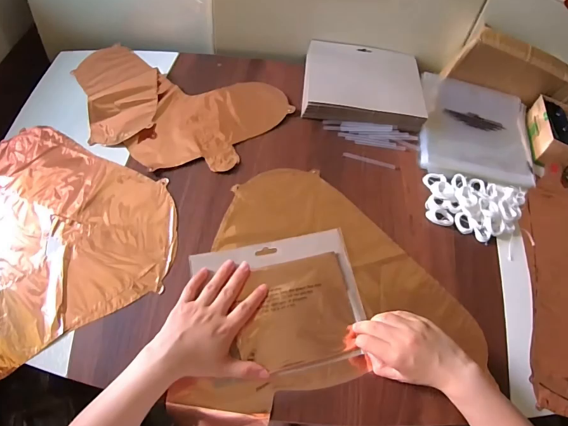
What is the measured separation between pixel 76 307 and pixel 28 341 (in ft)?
0.29

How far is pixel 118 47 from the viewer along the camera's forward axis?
2.257 feet

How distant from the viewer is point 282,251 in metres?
0.49

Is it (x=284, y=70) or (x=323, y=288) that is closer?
(x=323, y=288)

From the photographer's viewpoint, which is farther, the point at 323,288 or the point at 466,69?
the point at 466,69

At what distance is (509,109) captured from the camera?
2.060 ft

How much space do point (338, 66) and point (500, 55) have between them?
0.28m

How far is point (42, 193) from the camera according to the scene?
51.5cm

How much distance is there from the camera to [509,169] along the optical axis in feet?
1.87

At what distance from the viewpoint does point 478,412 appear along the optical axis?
0.34m

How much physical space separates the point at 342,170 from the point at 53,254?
1.413 ft

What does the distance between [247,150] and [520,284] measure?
1.469 feet

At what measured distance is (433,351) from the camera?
372 mm

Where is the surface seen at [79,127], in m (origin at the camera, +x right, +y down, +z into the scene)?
(-0.352, -0.142, 0.586)

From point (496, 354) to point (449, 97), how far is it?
1.525ft

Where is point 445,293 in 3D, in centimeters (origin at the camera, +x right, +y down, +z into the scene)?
(20.8, 10.6, 47.0)

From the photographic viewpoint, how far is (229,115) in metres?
0.59

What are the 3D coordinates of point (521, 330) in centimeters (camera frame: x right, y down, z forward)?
(32.5, 16.6, 45.0)

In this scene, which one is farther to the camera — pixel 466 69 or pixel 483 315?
pixel 466 69

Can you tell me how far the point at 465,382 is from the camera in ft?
1.15

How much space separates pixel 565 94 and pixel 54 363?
922 mm
